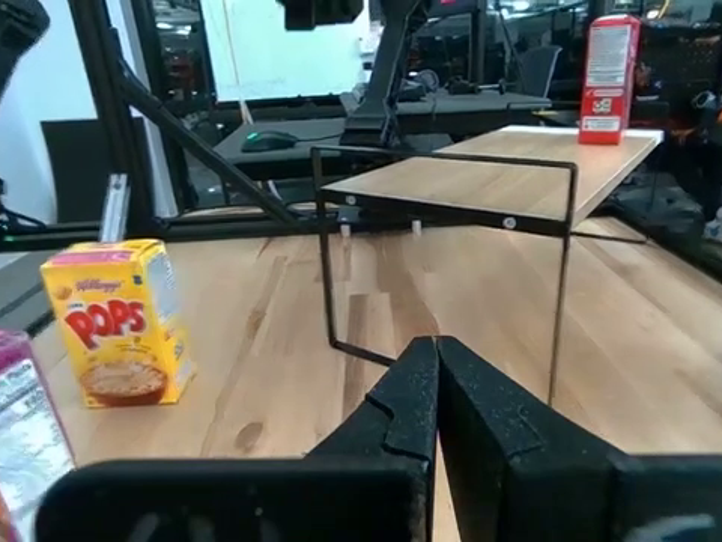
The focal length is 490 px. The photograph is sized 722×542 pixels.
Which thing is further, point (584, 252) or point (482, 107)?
point (482, 107)

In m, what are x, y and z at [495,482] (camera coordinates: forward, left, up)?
(0.062, -0.017, -0.027)

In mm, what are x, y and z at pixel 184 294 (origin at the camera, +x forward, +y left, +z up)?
(586, 206, -27)

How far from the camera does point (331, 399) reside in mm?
381

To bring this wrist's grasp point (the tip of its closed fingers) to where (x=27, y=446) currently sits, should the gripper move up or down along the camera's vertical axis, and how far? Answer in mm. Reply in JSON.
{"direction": "down", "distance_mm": 72}

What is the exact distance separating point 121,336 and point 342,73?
11.472 ft

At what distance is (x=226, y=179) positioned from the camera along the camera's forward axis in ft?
2.39

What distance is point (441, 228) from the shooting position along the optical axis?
0.75 m

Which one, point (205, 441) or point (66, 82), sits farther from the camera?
point (66, 82)

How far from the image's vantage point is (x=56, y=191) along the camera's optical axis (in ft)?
11.07

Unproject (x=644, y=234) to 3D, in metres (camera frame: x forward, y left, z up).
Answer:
(0.668, -0.404, 0.052)

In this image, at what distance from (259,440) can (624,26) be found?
494 millimetres

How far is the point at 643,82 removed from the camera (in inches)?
79.87

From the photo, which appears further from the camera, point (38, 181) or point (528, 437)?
point (38, 181)

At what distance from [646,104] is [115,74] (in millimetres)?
2220

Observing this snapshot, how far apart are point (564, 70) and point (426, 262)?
3.38 metres

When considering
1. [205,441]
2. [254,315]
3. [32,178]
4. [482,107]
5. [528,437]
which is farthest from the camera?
[32,178]

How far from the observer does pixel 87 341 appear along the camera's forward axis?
1.213 ft

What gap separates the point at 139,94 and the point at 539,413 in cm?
74.7

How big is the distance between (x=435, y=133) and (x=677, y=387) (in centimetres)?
83.7

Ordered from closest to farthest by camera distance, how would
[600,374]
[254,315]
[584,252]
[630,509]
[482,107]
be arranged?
[630,509] < [600,374] < [254,315] < [584,252] < [482,107]

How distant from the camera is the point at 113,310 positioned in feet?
1.18

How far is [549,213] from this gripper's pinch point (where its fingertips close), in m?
0.21

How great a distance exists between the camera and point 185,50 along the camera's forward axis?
3353mm

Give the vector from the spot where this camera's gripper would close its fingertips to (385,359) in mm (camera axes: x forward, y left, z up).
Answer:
(309, -4, -56)

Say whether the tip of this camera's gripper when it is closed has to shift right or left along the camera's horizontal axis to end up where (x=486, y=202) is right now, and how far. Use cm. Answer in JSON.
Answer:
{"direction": "right", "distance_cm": 6.4}

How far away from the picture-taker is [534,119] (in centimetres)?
107.0
